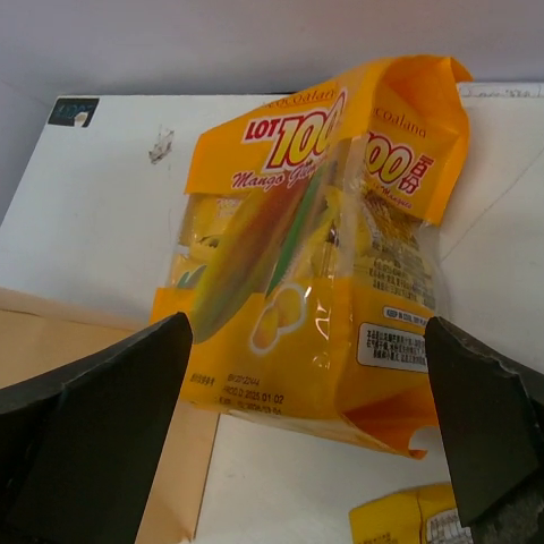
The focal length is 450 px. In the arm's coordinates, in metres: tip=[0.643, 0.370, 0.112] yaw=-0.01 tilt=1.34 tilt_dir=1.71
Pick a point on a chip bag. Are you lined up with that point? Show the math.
Chip bag: at (304, 282)
Going straight down, the gripper lands at: (306, 328)
Gap right in the picture ≈ 0.004 m
Gap up in the picture ≈ 0.013 m
Picture right, in the arm's axes = (cos(yaw), sin(yaw)) = (cos(-0.01), sin(-0.01)) = (1.000, -0.010)
Picture up, in the arm's axes = (-sin(yaw), cos(yaw)) = (0.010, 1.000)
Move = gap right × picture right + gap up × picture up = 0.004 × (1.000, -0.010) + 0.013 × (0.010, 1.000) = (0.004, 0.013) m
Goal = tip + move = (0.643, 0.370) + (0.004, 0.013) = (0.647, 0.383) m
Distance to move = √(0.004² + 0.013²) = 0.014 m
Lined up (within 0.02 m)? 0.014 < 0.02, so yes
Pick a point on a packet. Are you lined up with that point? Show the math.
Packet: at (414, 516)
Going straight down, the gripper lands at: (306, 328)
Gap right in the picture ≈ 0.008 m
Gap up in the picture ≈ -0.061 m
Picture right, in the arm's axes = (cos(yaw), sin(yaw)) = (cos(-0.01), sin(-0.01)) = (1.000, -0.010)
Picture up, in the arm's axes = (-sin(yaw), cos(yaw)) = (0.010, 1.000)
Move = gap right × picture right + gap up × picture up = 0.008 × (1.000, -0.010) + (-0.061) × (0.010, 1.000) = (0.007, -0.061) m
Goal = tip + move = (0.643, 0.370) + (0.007, -0.061) = (0.650, 0.309) m
Distance to move = √(0.007² + (-0.061)²) = 0.061 m
Lined up (within 0.02 m)? 0.061 ≥ 0.02, so no
